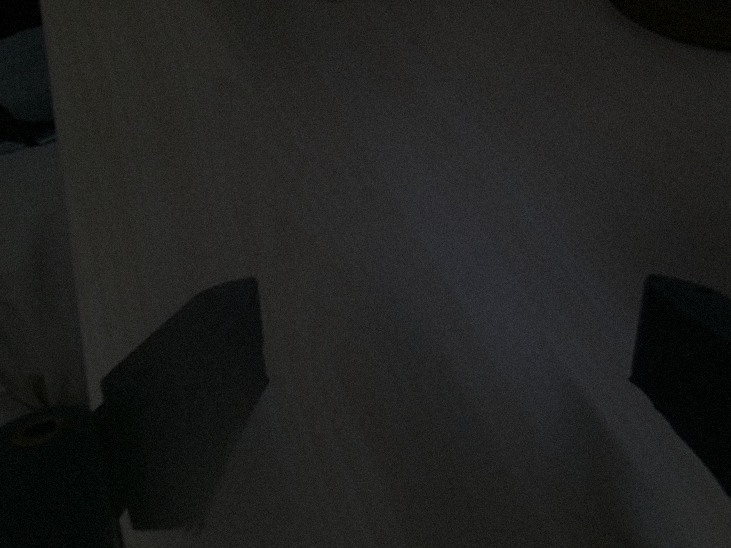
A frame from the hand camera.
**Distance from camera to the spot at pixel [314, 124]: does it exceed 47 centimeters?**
no

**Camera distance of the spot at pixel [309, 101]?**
about 19.4 centimeters

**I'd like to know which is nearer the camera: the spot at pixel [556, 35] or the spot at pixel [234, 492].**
the spot at pixel [234, 492]

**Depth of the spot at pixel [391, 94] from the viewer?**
about 18.8 centimeters

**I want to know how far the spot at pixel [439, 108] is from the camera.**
about 18.0 centimeters

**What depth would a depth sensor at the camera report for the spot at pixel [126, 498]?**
about 6.9 centimeters

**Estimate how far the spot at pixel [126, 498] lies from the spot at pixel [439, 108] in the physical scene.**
about 15.5 centimeters

